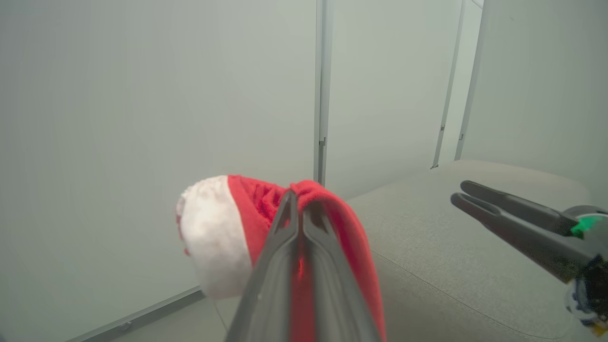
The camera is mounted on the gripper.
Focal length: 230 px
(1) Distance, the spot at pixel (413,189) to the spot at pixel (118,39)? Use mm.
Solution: About 830mm, straight-line.
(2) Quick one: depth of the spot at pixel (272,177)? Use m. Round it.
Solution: Close to 0.79m.
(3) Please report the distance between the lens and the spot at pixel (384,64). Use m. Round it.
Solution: That's 0.96m.
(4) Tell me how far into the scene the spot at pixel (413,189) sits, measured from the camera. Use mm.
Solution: Roughly 720mm.
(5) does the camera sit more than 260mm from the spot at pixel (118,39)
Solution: Yes
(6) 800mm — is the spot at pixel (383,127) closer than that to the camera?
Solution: No
